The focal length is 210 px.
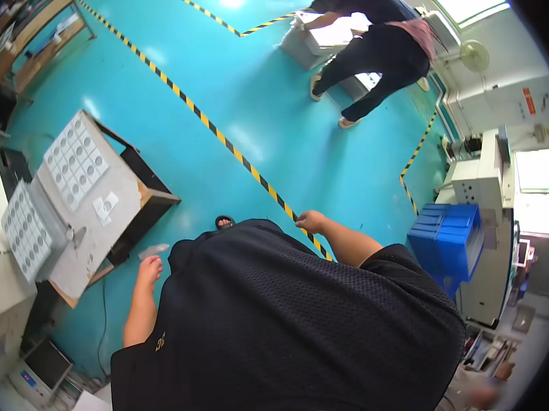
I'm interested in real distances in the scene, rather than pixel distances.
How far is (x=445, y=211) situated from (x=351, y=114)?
1265mm

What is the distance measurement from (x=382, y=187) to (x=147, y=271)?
1744 millimetres

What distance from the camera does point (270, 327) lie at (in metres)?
0.186

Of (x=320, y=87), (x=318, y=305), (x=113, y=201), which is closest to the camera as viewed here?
(x=318, y=305)

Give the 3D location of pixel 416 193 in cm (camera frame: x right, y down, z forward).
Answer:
(140.2, -11.9, 174.8)

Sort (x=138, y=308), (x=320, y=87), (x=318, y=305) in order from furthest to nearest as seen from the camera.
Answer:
(x=320, y=87) > (x=138, y=308) > (x=318, y=305)

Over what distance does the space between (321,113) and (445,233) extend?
4.709 feet

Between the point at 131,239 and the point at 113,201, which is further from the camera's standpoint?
the point at 131,239

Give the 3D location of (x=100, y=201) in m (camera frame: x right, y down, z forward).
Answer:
(-0.549, -0.013, 0.505)

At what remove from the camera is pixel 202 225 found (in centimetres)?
125.8

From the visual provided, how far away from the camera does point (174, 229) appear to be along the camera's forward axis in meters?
1.222

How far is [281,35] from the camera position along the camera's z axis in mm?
1418

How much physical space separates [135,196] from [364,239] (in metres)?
0.628

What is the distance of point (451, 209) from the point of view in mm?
1424

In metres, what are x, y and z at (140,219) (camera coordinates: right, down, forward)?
(-0.719, 0.073, 0.977)

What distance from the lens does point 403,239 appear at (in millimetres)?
1695

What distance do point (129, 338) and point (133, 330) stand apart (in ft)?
0.070

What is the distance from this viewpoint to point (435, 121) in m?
1.993

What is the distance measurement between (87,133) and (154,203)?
59.4 cm

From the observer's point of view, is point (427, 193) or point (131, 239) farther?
point (427, 193)

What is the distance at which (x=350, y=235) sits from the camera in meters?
0.449

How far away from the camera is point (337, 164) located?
1.498 meters
